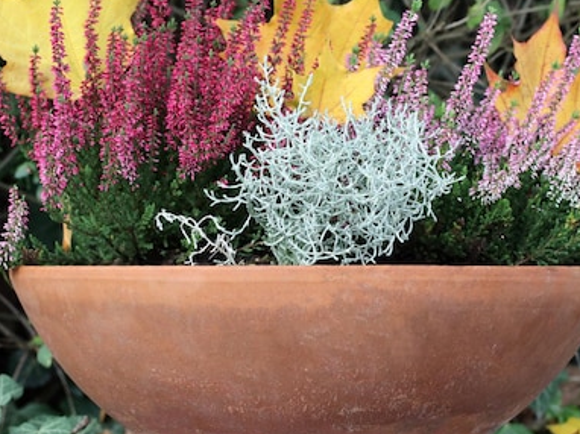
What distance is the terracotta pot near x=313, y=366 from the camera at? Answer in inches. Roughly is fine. 46
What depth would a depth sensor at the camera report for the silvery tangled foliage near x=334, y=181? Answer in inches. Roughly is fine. 47
